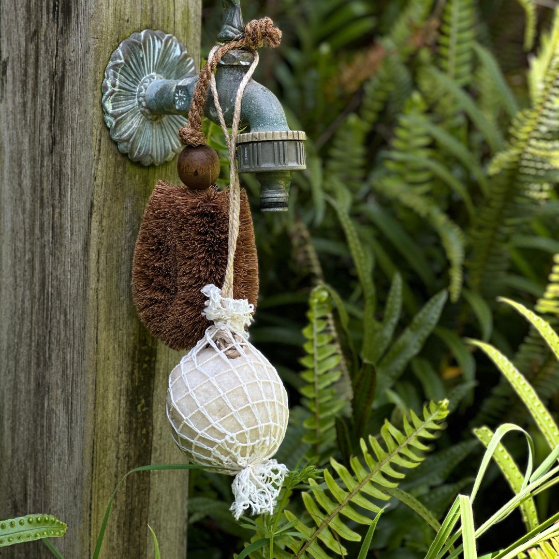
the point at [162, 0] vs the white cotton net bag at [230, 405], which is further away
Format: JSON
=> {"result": "point at [162, 0]"}
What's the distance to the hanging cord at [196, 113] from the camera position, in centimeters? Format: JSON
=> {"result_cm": 53.1}
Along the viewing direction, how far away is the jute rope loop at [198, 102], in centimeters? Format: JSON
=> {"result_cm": 53.0}
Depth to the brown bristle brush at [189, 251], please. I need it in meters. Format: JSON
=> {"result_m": 0.540}
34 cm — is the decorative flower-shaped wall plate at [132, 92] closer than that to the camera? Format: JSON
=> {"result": false}
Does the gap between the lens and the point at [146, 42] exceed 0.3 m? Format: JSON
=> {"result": true}
